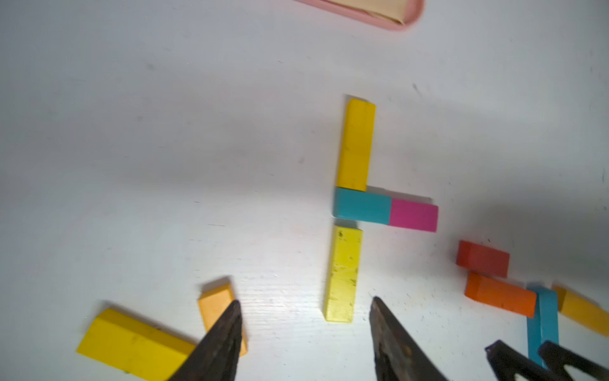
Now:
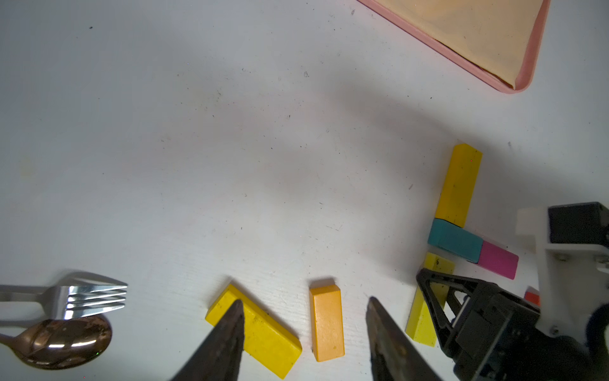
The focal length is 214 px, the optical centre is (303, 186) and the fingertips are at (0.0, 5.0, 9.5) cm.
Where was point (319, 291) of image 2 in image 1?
[208, 294]
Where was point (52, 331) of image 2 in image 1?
out of view
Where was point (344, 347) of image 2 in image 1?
[248, 344]
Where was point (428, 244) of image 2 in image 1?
[333, 217]
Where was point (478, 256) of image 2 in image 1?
[389, 217]
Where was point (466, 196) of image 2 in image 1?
[363, 156]
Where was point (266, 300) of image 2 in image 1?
[154, 315]
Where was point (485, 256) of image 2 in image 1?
[397, 215]
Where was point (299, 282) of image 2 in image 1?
[189, 288]
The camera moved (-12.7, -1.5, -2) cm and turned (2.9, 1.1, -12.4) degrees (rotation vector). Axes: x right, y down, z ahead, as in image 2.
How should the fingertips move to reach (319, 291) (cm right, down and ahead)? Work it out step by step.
Same point in image 1: (208, 294)
Lens distortion: small
With the camera's turn undone = (208, 294) rotated by (-2.9, -1.1, 12.4) degrees = (178, 285)
Shift in x = 178 - 319 = -141 px
Pixels from centre = 178 - 303 = -125 px
Depth = (focal length * move right - pixels from centre * move ahead) / shift = (214 * (-12.7) - (-125) * (-2)) / (-141) = (-2717.8 - 250) / (-141) = -2967.8 / (-141) = 21.0 cm
Right of the camera ~ 1.6 cm
Down from the camera ~ 9.7 cm
From the fingertips = (right, down, depth) - fingertips = (1.6, 9.7, 21.0) - (0.0, 5.0, 9.5) = (1.6, 4.7, 11.5) cm
If I closed now, would that point be between the fingertips? no
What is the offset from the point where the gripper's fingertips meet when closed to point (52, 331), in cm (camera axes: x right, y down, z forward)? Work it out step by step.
Same point in image 1: out of view, so can't triangulate
Depth ~ 16.6 cm
Right of the camera ~ -19.6 cm
Down from the camera ~ 10.6 cm
From the fingertips = (right, down, depth) - fingertips = (-19.6, 10.6, 16.6) - (0.0, 5.0, 9.5) = (-19.6, 5.6, 7.1) cm
If I closed now, would that point be between the fingertips? no
